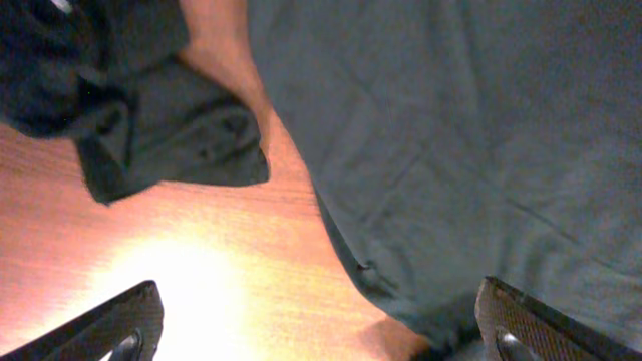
Lining the jaws up with the cloth at pixel 457,104 requires a translation of 12.4 cm right and 0.4 cm up.
The gripper's remaining advance to be level with the cloth at pixel 457,104 is 22.7 cm.
